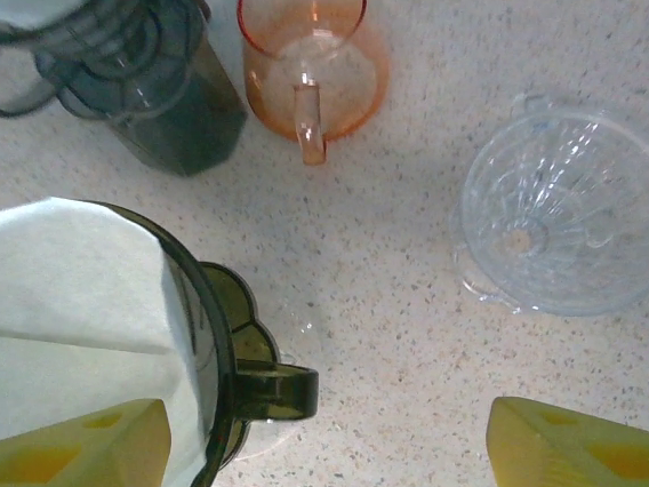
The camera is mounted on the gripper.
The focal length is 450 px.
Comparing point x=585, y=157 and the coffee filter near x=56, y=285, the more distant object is point x=585, y=157.
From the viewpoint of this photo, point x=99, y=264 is 0.135m away.
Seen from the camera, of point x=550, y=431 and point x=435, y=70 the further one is point x=435, y=70.
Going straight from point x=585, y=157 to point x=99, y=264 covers 0.239m.
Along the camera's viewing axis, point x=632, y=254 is 0.223m out.
